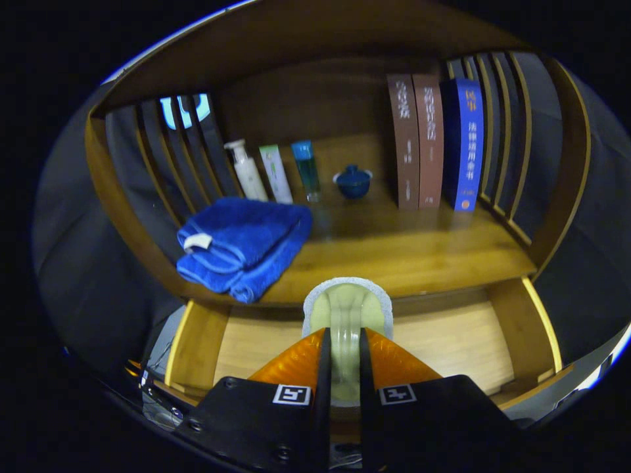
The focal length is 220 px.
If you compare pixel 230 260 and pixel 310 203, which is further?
pixel 310 203

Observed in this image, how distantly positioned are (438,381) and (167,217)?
15.19 inches

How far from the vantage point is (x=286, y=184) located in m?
0.422

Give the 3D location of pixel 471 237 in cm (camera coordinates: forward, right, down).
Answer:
(24.8, 22.1, -0.1)

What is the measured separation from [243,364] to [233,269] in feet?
0.665

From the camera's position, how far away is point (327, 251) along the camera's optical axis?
0.982ft

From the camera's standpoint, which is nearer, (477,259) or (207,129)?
(477,259)

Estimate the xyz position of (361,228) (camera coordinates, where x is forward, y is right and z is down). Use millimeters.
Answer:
(326, 70, -15)

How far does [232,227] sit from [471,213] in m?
0.381

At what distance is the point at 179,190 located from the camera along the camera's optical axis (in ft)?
1.037

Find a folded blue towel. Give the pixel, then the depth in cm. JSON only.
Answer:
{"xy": [242, 246], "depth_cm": 25.1}

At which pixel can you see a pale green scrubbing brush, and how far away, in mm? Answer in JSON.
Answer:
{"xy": [346, 305], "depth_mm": 145}

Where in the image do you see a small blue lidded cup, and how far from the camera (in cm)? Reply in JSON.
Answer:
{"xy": [353, 182], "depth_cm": 36.5}

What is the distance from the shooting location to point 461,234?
25.8 cm

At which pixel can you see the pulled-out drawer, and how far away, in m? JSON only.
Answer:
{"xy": [447, 341], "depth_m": 0.238}

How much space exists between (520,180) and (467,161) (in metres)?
0.091

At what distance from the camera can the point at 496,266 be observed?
0.636 ft

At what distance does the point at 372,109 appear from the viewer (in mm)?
362

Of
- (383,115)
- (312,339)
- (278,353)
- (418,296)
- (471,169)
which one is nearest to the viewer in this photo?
(312,339)

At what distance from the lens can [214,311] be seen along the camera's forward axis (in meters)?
0.334

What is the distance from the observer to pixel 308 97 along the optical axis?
363 millimetres
